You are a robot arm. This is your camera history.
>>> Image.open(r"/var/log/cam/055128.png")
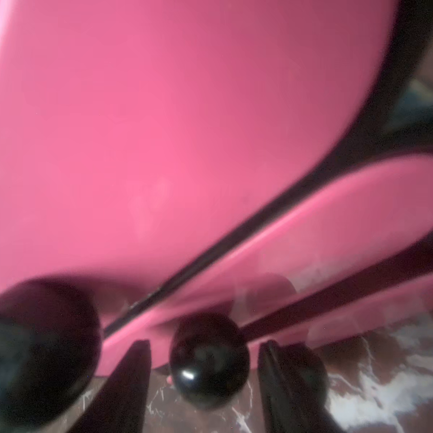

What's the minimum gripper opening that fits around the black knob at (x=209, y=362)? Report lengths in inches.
1.1 inches

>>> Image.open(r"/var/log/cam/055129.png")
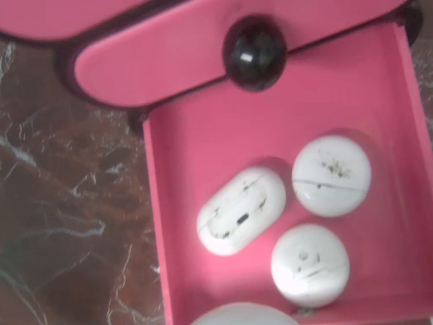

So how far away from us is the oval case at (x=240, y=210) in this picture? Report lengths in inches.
7.3 inches

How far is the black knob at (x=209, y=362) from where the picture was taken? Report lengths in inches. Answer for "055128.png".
3.3 inches

